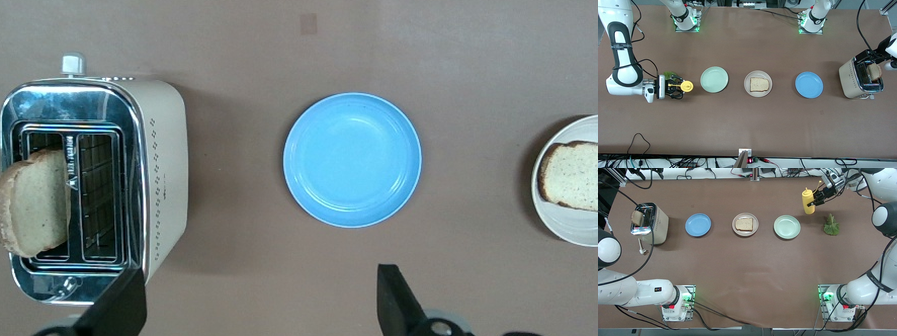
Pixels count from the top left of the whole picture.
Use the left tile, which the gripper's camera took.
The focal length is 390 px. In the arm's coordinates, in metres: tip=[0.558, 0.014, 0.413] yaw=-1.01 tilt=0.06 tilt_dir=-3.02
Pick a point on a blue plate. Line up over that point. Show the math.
Blue plate: pixel (354, 159)
Going straight down, the gripper lands at: (288, 129)
Gap right in the picture ≈ 0.095 m
Gap up in the picture ≈ -0.046 m
Picture right, in the arm's axes = (cos(yaw), sin(yaw)) = (cos(-1.01), sin(-1.01)) = (0.532, -0.847)
Picture up, in the arm's axes = (-sin(yaw), cos(yaw)) = (0.847, 0.532)
Move = gap right × picture right + gap up × picture up = 0.095 × (0.532, -0.847) + (-0.046) × (0.847, 0.532) = (0.012, -0.105) m
Target = tip + move = (0.558, 0.014) + (0.012, -0.105) = (0.570, -0.091) m
Length of the move = √(0.012² + (-0.105)²) = 0.106 m
Lined up before moving (within 0.02 m)? 0.106 ≥ 0.02, so no
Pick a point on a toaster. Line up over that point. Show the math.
Toaster: pixel (98, 185)
Going straight down, the gripper lands at: (288, 129)
Gap right in the picture ≈ -0.209 m
Gap up in the picture ≈ -0.035 m
Picture right, in the arm's axes = (cos(yaw), sin(yaw)) = (cos(-1.01), sin(-1.01)) = (0.532, -0.847)
Picture up, in the arm's axes = (-sin(yaw), cos(yaw)) = (0.847, 0.532)
Move = gap right × picture right + gap up × picture up = -0.209 × (0.532, -0.847) + (-0.035) × (0.847, 0.532) = (-0.141, 0.158) m
Target = tip + move = (0.558, 0.014) + (-0.141, 0.158) = (0.417, 0.172) m
Length of the move = √((-0.141)² + 0.158²) = 0.212 m
Lined up before moving (within 0.02 m)? 0.212 ≥ 0.02, so no
